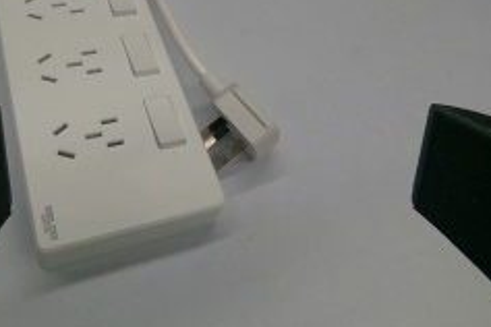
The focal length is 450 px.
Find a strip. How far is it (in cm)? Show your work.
Position in the image: (96, 121)
Opposite edges: (10, 98), (172, 70)
Size in the image = sqrt((172 - 10)**2 + (98 - 70)**2) = 164 px
Real size ~ 8.2 cm
Distance from the camera = focal length * real size / size in the image = 450 * 8.2 / 164 = 22.5 cm
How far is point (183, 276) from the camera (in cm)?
20.8
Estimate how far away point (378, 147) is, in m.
0.265
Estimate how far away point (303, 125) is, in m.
0.266
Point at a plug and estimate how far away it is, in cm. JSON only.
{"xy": [241, 131], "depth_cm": 22.0}
